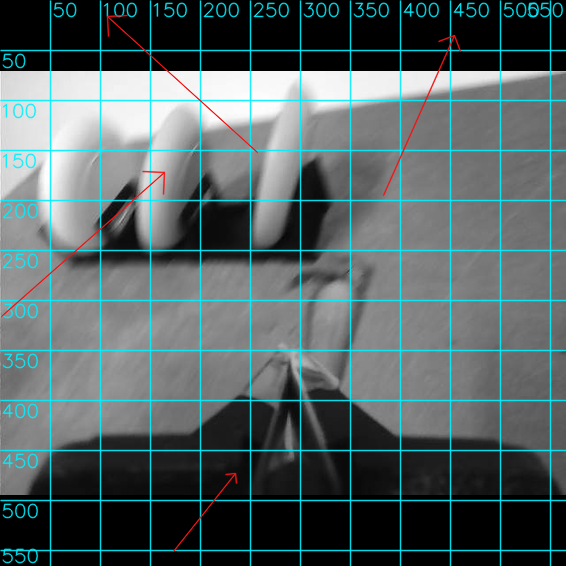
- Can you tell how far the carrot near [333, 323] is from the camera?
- About 15.1 inches
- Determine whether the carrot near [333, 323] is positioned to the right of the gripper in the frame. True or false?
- True
